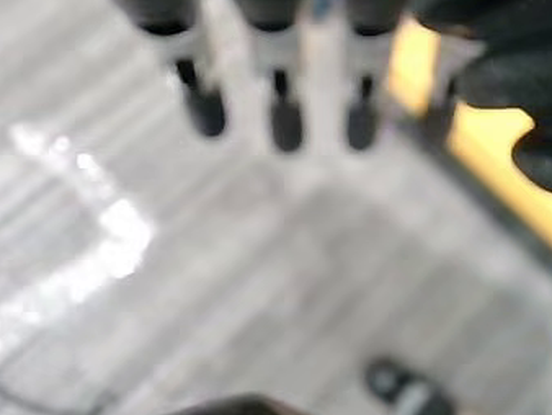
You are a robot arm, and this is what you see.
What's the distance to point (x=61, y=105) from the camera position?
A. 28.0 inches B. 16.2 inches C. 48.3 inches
A

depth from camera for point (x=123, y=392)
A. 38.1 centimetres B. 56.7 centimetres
B

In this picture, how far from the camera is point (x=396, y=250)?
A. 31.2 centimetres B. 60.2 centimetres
B

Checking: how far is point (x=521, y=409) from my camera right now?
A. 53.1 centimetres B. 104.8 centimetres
A

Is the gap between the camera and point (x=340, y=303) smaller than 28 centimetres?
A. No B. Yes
A

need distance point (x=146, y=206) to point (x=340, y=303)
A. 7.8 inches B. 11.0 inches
B

